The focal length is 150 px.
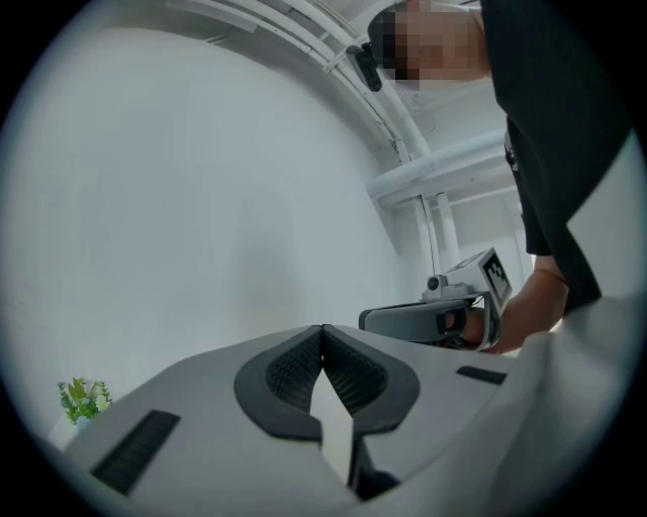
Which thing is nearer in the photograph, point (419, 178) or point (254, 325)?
point (254, 325)

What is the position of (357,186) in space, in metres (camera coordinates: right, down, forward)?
(0.254, -0.535, 1.067)

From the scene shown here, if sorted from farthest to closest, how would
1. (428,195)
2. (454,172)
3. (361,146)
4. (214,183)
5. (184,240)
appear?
1. (361,146)
2. (428,195)
3. (454,172)
4. (214,183)
5. (184,240)

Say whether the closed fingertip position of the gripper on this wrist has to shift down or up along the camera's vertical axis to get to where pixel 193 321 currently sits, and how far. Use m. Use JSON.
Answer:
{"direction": "down", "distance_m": 0.125}

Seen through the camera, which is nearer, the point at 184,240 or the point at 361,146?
the point at 184,240

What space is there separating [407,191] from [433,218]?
12.68 inches

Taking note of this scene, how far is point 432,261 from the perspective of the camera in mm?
1021

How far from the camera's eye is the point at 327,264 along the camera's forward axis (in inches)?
28.49

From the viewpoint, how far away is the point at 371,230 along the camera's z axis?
3.606 ft

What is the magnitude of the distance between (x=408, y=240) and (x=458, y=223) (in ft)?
1.652

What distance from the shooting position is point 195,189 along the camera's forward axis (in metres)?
0.373

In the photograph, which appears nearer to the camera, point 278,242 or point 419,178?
point 278,242

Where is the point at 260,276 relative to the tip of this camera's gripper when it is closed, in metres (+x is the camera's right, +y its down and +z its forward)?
(-0.222, 0.011, 0.384)

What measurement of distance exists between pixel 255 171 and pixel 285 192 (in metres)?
0.153

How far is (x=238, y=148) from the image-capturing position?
0.482m

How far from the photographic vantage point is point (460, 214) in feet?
3.635

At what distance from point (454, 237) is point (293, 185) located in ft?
3.843

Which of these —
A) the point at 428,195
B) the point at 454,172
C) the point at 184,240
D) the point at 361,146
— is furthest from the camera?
the point at 361,146

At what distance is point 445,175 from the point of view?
88.4 centimetres

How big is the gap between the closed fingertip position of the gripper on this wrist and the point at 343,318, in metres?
0.690

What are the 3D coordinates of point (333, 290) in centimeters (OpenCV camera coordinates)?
(4.7, 16.0, 72.6)

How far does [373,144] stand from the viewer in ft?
5.075

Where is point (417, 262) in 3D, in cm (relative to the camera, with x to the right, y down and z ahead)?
(89.0, 4.4, 131.8)

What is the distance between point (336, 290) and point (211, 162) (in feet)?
2.454

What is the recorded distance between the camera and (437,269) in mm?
988

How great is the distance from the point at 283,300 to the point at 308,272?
0.538 ft

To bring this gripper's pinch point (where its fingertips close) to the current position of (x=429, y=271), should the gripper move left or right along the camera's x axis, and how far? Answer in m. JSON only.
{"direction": "right", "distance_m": 0.792}
